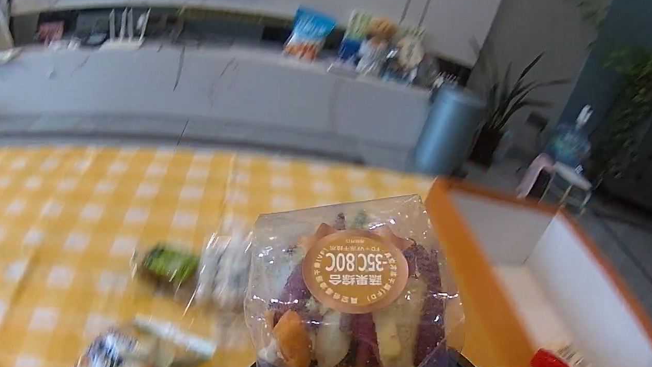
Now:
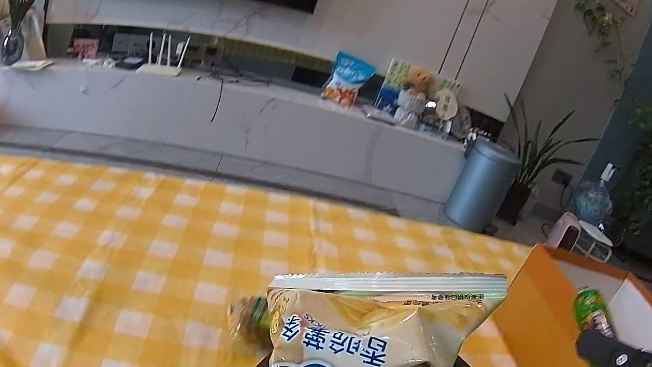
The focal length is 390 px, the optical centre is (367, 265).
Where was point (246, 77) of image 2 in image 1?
[208, 41]
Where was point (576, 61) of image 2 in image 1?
[546, 4]
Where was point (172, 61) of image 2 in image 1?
[134, 35]
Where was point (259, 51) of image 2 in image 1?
[219, 15]
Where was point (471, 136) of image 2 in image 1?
[437, 82]
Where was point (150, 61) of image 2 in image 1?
[112, 38]
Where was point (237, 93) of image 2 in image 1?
[197, 59]
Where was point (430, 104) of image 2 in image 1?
[392, 54]
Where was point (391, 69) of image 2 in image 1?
[352, 20]
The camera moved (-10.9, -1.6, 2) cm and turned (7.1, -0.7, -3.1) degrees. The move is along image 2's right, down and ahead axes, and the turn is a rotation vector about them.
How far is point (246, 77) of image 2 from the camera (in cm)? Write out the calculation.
Same point in image 1: (208, 41)
Lens distortion: too large to triangulate
Depth ≈ 157.9 cm
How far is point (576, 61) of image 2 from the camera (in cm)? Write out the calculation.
Same point in image 1: (546, 4)
Lens distortion: too large to triangulate
Depth ≈ 181.3 cm
